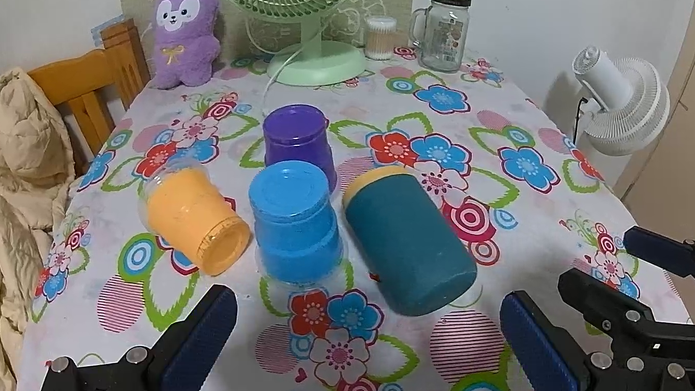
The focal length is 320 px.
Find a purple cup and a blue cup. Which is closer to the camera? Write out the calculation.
Purple cup: at (301, 144), depth ≈ 24.4 cm
Blue cup: at (296, 226), depth ≈ 19.3 cm
Depths: 19.3 < 24.4
Closer to the camera: blue cup
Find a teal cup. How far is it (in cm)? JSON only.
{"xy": [407, 242], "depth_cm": 20.6}
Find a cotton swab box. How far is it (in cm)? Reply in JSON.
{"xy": [381, 38], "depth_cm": 52.7}
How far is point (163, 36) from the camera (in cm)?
41.5
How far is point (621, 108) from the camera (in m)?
0.566
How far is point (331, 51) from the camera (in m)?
0.519
